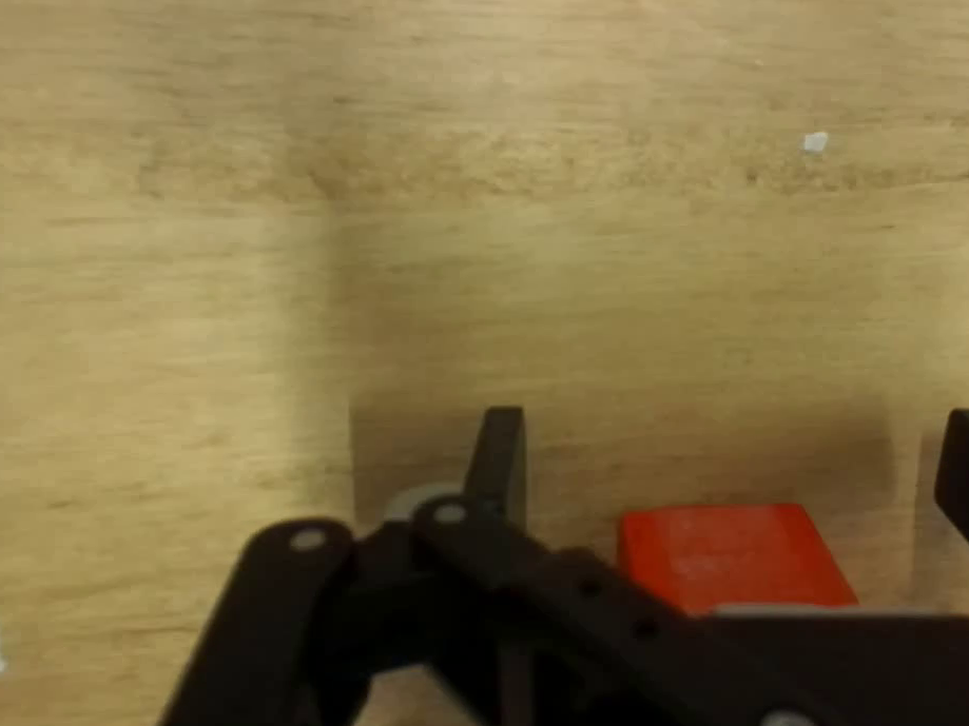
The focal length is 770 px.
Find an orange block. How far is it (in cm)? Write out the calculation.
Position in the image: (728, 551)
Edges: (619, 562), (830, 553)
Apparent size = sqrt((830 - 619)^2 + (562 - 553)^2) = 211 px
True size: about 4.2 cm
Depth = focal length * true size / apparent size = 770 * 4.2 / 211 = 15.3 cm
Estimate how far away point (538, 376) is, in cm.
16.2
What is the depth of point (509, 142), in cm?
15.5
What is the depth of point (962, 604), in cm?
18.0
